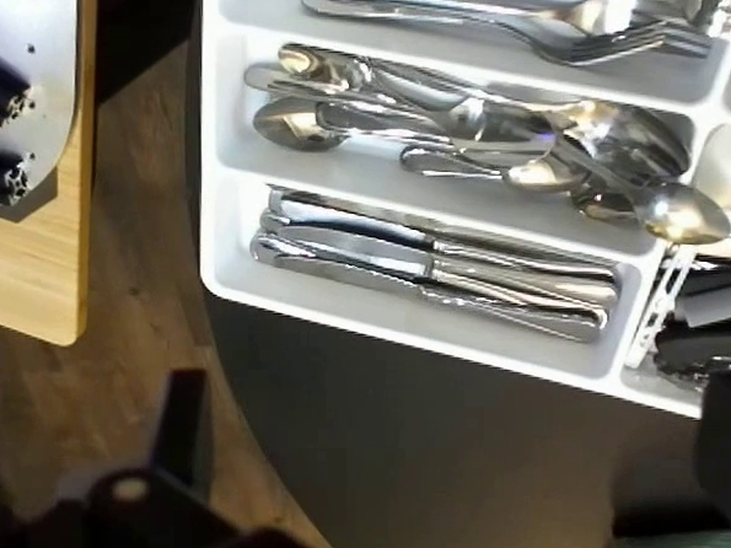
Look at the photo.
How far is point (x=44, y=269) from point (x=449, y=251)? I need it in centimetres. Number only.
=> 33.0
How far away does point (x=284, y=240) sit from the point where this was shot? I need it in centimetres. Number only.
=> 62.4
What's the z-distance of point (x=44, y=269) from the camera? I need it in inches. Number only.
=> 27.8
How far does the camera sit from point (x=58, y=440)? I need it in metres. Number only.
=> 2.023
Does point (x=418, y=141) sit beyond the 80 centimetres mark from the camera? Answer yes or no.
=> No
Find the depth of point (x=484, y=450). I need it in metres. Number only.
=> 0.691
